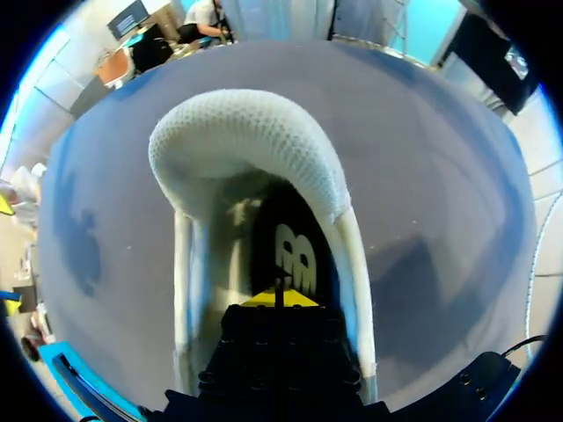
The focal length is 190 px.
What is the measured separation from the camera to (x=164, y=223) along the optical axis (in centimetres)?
15.2

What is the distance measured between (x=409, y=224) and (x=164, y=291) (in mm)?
235

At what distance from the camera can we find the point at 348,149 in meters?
0.153

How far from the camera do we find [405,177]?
0.145 meters

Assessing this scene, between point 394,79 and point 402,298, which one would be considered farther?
point 394,79

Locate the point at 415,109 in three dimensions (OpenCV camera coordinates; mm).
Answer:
(169, -132, 158)

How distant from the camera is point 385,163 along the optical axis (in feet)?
0.487

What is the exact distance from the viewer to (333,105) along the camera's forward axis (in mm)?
161

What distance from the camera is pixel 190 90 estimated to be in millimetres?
178

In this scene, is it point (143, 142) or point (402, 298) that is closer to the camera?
point (402, 298)

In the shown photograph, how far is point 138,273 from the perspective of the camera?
14.6cm

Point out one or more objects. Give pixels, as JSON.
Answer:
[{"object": "black insole", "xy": [294, 254]}, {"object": "shoe", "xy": [256, 133]}]

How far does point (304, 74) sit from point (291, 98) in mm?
49

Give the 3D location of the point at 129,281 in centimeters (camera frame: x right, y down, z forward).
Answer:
(-16.5, 7.3, 14.5)

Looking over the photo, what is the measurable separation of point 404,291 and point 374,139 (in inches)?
5.70

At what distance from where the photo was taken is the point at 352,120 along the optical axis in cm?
15.7

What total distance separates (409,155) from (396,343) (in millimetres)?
187
